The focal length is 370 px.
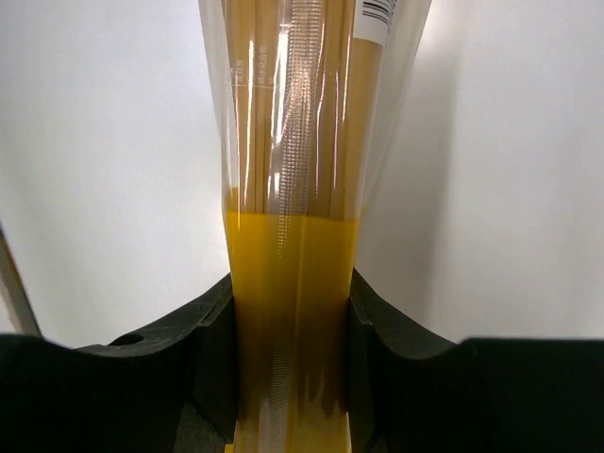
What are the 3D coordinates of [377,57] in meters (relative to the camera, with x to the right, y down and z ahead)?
(0.017, -0.042, 0.093)

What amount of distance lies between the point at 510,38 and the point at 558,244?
0.293ft

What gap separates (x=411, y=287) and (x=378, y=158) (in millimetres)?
67

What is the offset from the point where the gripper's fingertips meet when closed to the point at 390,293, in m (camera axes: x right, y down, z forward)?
(0.046, 0.016, 0.038)

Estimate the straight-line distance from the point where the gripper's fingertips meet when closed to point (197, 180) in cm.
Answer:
7.5

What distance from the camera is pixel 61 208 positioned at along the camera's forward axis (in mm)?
210

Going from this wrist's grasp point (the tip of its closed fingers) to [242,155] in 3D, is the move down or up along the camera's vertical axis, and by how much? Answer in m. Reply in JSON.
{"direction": "up", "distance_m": 0.037}

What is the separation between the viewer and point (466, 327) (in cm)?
18.4

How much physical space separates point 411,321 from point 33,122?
21.5 cm

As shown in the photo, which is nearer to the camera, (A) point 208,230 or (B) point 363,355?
(B) point 363,355

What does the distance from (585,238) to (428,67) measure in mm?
100

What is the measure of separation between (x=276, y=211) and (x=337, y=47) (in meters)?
0.04

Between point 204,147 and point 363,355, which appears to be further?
point 204,147

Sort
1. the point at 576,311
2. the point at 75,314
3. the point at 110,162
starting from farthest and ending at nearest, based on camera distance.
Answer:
the point at 75,314
the point at 110,162
the point at 576,311

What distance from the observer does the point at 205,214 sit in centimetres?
19.2

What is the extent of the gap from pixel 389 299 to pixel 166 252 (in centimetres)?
12.3

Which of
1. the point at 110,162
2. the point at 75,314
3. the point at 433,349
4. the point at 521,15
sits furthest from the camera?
the point at 75,314

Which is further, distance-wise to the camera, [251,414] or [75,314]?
[75,314]

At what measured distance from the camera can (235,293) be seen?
106 millimetres

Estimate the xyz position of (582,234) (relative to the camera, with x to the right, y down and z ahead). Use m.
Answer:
(0.118, 0.005, 0.158)

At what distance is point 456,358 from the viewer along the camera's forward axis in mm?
38

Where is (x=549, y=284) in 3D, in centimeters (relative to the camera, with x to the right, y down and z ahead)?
(11.0, 2.8, 16.8)

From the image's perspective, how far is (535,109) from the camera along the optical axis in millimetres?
146

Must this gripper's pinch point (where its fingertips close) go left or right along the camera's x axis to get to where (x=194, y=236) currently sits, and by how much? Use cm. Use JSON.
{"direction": "left", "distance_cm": 5.6}

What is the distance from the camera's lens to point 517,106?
0.15 meters

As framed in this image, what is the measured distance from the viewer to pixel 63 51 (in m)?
0.18

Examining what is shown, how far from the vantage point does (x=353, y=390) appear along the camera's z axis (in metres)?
0.10
